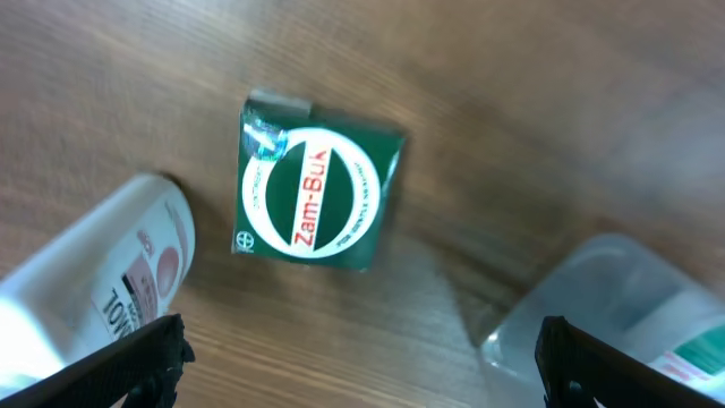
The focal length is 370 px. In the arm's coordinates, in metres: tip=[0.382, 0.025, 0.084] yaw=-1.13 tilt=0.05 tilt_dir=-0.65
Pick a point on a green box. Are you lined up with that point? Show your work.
Green box: at (315, 193)
Where the gripper would land: (354, 217)
Error right in the image ≈ -0.016 m
Error up in the image ≈ 0.011 m
Image right, in the arm's axes = (cos(yaw), sin(yaw)) = (cos(-1.13), sin(-1.13)) = (0.427, -0.904)
Image up, in the arm's axes = (-sin(yaw), cos(yaw)) = (0.904, 0.427)
Move = error right · image right + error up · image up = -0.016 · (0.427, -0.904) + 0.011 · (0.904, 0.427) = (0.003, 0.019) m
Target = tip + move = (0.382, 0.025) + (0.003, 0.019) = (0.385, 0.044) m
Length of the move = √(0.003² + 0.019²) = 0.019 m
Lined up (within 0.02 m)? 0.019 < 0.02, so yes
